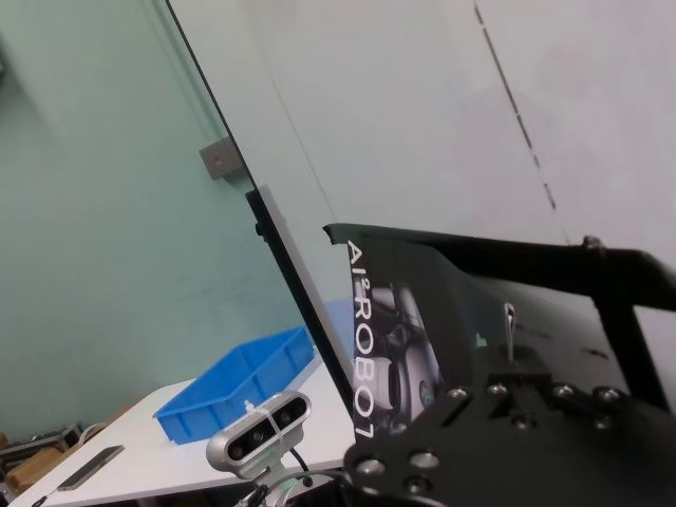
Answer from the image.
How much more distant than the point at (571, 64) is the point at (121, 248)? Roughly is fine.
1.7 m
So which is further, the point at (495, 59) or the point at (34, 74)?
The point at (34, 74)
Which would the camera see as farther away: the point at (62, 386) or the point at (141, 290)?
The point at (62, 386)
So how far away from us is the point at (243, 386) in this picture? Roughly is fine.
1.4 m
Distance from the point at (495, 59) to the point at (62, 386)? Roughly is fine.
2.3 m
